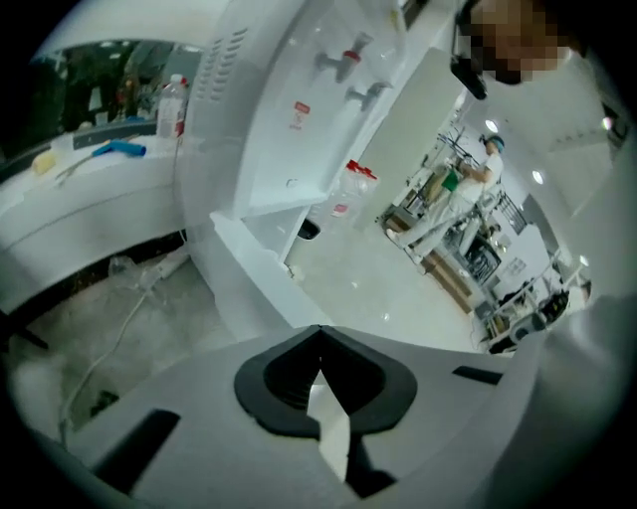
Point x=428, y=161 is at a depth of 147 cm.
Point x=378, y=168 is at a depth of 113 cm.
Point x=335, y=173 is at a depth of 36 cm.
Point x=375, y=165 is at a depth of 113 cm.
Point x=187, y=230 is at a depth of 39 cm.
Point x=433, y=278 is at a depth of 166 cm.
